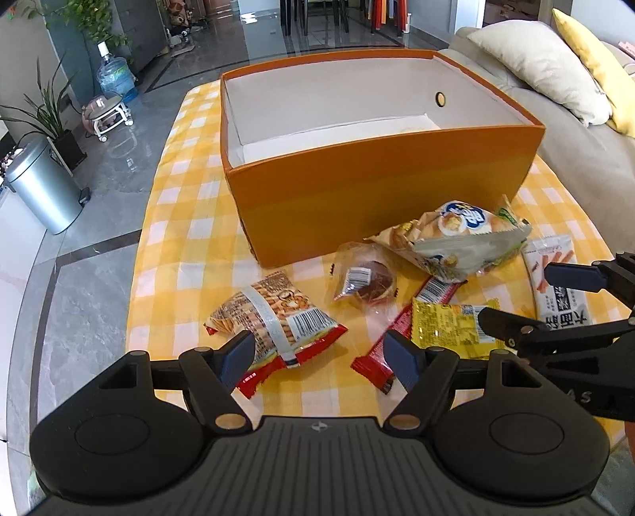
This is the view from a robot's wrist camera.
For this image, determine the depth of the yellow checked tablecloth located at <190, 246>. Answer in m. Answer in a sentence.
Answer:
The yellow checked tablecloth located at <190, 246> has a depth from the camera of 0.286 m.
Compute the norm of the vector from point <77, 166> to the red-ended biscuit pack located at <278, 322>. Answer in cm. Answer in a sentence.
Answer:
Going straight from point <77, 166> to the red-ended biscuit pack located at <278, 322> covers 180.7 cm.
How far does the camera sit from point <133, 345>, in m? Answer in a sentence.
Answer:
The range from the camera to point <133, 345> is 0.230 m.
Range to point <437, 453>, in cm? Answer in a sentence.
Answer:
The estimated depth of point <437, 453> from the camera is 4.9 cm.
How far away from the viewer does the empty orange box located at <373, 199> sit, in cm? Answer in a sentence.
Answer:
In camera coordinates, the empty orange box located at <373, 199> has a depth of 22.6 cm.
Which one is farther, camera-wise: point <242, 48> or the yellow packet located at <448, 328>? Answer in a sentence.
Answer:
Given point <242, 48> and the yellow packet located at <448, 328>, the farther one from the lens is point <242, 48>.
